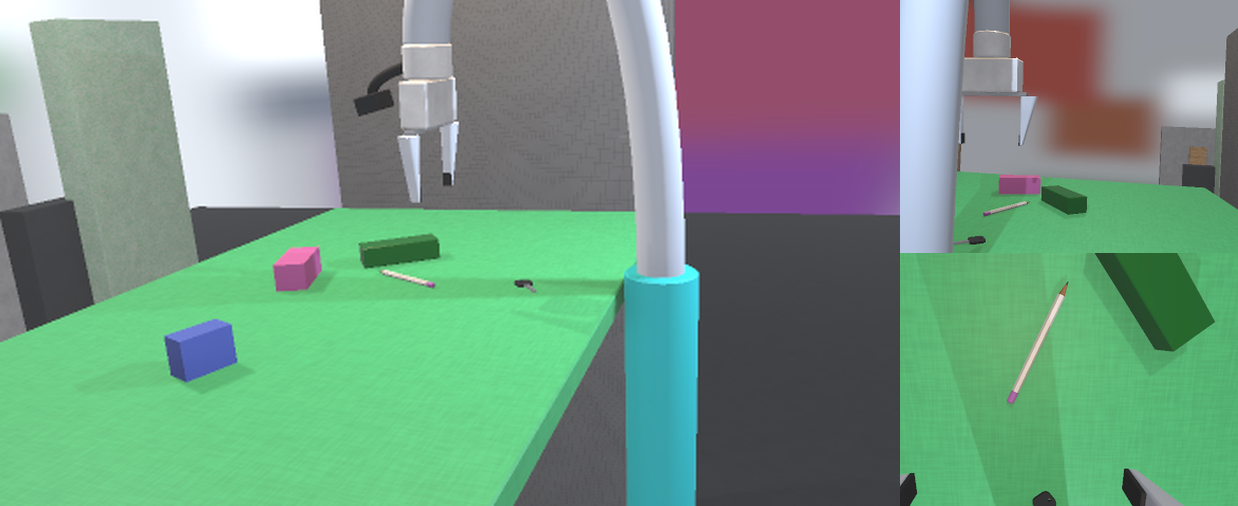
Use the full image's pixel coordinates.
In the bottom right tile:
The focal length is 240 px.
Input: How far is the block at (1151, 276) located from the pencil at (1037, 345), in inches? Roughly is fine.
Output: 4 in
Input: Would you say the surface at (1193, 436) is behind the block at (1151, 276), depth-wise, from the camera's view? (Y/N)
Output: Y
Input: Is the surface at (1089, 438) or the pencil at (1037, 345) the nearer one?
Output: The pencil at (1037, 345)
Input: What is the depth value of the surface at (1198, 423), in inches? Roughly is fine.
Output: 11 in
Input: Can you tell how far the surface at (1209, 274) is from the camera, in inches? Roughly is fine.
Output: 10 in
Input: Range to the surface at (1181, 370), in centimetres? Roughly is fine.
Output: 26 cm
